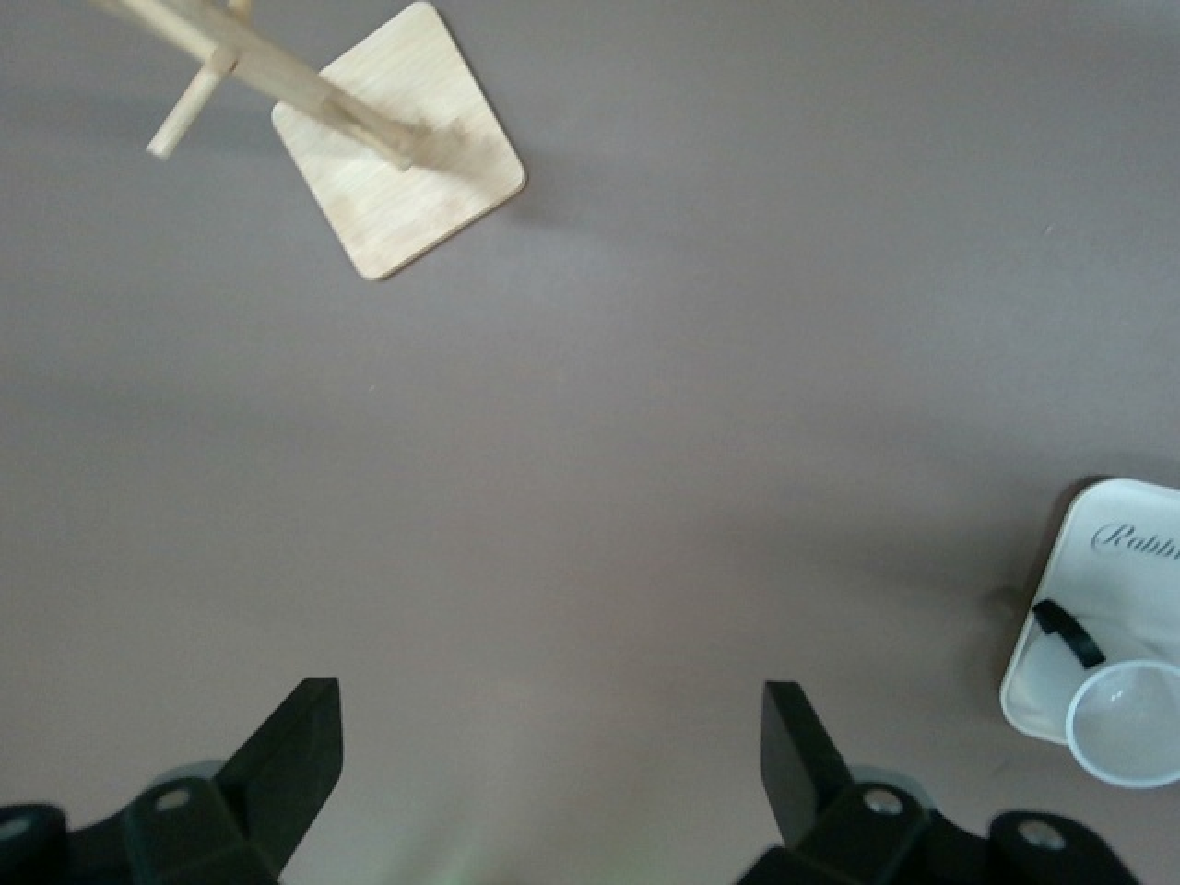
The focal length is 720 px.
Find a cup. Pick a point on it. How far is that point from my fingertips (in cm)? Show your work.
Where the fingertips would meet: pixel (551, 720), depth ≈ 16.4 cm
Cup: pixel (1099, 718), depth ≈ 55.6 cm
Forward = object depth - fingertip depth = 55.6 - 16.4 = 39.2 cm
Right of the fingertips ≈ 40.6 cm
Down from the fingertips ≈ 14.8 cm
Straight-line distance = √(forward² + right² + down²) = √(39.2² + 40.6² + 14.8²) = 58.3 cm
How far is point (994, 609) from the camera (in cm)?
57.9
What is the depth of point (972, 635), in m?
0.58
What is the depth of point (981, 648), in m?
0.58
